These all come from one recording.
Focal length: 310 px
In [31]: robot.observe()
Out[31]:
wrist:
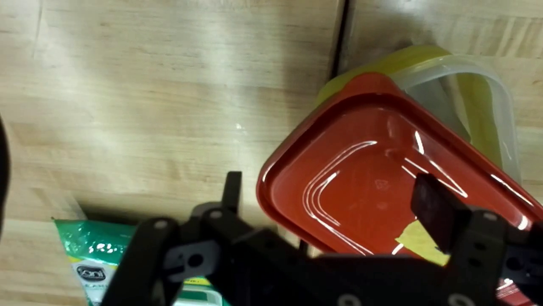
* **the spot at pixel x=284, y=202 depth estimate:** 0.19 m.
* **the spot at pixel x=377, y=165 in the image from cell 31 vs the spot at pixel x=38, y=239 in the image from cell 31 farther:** The spot at pixel x=38, y=239 in the image from cell 31.
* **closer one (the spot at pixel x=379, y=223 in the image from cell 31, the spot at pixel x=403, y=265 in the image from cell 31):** The spot at pixel x=403, y=265 in the image from cell 31.
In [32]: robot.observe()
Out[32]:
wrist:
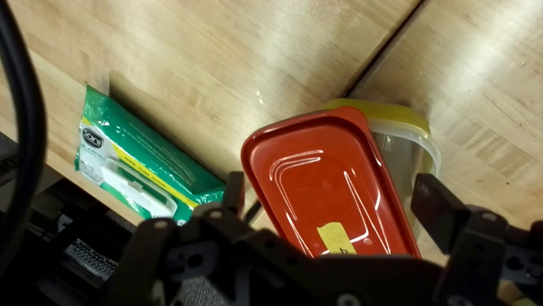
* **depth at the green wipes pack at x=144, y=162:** 0.37 m.
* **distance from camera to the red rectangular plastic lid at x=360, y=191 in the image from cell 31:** 0.18 m.
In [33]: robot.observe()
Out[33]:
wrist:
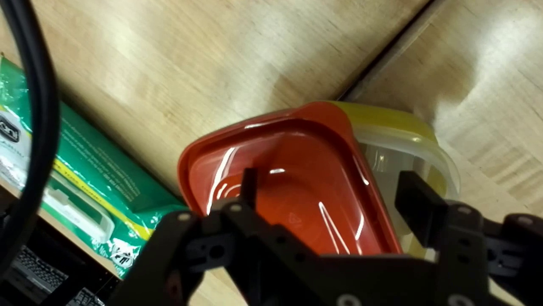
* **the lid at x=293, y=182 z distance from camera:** 0.15 m.
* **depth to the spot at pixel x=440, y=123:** 0.20 m.
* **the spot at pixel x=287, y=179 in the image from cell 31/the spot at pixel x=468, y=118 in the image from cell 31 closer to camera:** The spot at pixel x=287, y=179 in the image from cell 31.
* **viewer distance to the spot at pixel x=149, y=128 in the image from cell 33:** 0.29 m.
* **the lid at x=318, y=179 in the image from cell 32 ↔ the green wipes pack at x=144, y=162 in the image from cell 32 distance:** 0.23 m.
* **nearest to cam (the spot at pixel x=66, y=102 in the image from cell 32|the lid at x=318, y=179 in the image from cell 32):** The lid at x=318, y=179 in the image from cell 32.
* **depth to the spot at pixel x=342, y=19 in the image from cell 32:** 0.25 m.
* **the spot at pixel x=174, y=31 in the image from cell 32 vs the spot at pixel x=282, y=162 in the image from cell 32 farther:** The spot at pixel x=174, y=31 in the image from cell 32.
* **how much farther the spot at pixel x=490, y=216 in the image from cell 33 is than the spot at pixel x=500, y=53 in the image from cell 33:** 0.04 m.
